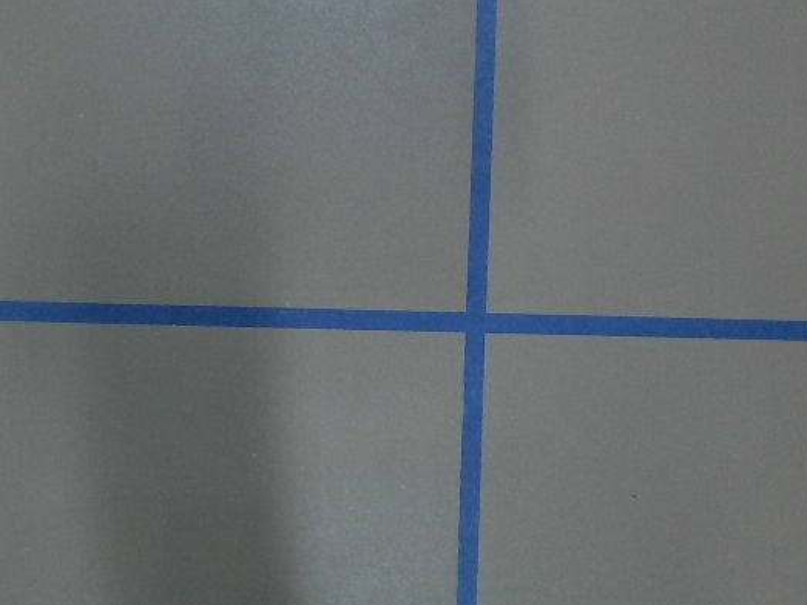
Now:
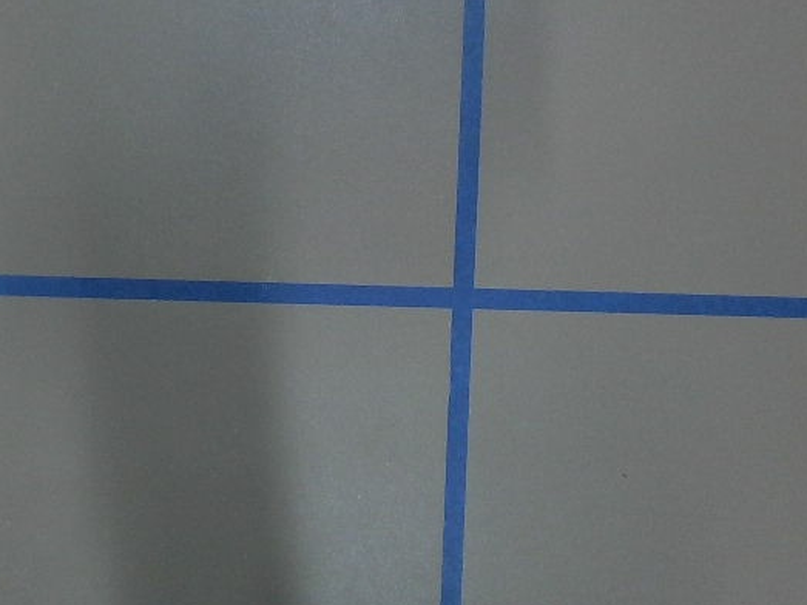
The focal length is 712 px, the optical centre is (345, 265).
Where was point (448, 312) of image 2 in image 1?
[461, 336]
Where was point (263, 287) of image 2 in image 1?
[280, 312]
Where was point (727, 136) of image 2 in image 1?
[727, 167]
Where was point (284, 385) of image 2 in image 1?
[301, 408]
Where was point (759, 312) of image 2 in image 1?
[761, 336]
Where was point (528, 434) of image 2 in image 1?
[540, 456]
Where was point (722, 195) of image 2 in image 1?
[724, 223]
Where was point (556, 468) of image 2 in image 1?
[567, 490]
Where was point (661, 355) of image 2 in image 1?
[667, 378]
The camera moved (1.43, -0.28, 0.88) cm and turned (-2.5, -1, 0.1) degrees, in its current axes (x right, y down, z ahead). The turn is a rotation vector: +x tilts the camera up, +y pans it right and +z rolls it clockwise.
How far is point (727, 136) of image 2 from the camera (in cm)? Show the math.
In image 1: (727, 167)
Lens distortion: small
With the camera's turn undone = (727, 167) rotated by (2.5, 1, -0.1) degrees = (746, 133)
Shift in x = 746 - 727 = 19 px
Pixels from centre = 746 - 345 = 401 px
Depth = (focal length * move right - pixels from centre * move ahead) / shift = (712 * 1.43 - 401 * 0.88) / 19 = (1018.16 - 352.88) / 19 = 665.28 / 19 = 35.0 cm
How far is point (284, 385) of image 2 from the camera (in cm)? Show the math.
In image 1: (301, 408)
Lens distortion: small
With the camera's turn undone = (301, 408) rotated by (2.5, 1, -0.1) degrees = (314, 376)
Shift in x = 314 - 284 = 30 px
Pixels from centre = 314 - 345 = -31 px
Depth = (focal length * move right - pixels from centre * move ahead) / shift = (712 * 1.43 - (-31) * 0.88) / 30 = (1018.16 - (-27.28)) / 30 = 1045.44 / 30 = 34.8 cm
